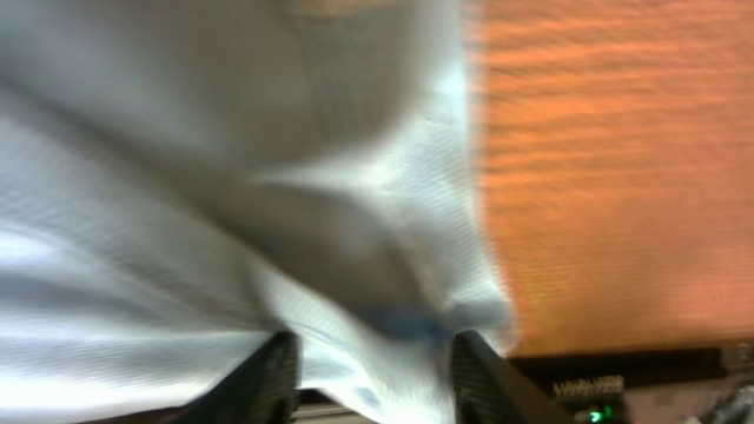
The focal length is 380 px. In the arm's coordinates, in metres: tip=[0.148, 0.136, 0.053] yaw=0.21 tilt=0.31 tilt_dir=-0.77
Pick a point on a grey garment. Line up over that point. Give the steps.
Grey garment: pixel (239, 200)
Spot straight below the gripper: (345, 200)
Gap right in the image ≈ -0.037 m
Gap up in the image ≈ 0.004 m
Image right, in the arm's axes = (cos(yaw), sin(yaw)) = (cos(0.21), sin(0.21)) = (0.978, 0.208)
Image up, in the arm's axes = (-sin(yaw), cos(yaw)) = (-0.208, 0.978)
Move = gap right · image right + gap up · image up = -0.037 · (0.978, 0.208) + 0.004 · (-0.208, 0.978) = (-0.037, -0.004) m
New position = tip + move = (0.148, 0.136) + (-0.037, -0.004) = (0.111, 0.132) m
Distance to move = √((-0.037)² + (-0.004)²) = 0.037 m
Already lined up (within 0.02 m)? 0.037 ≥ 0.02, so no
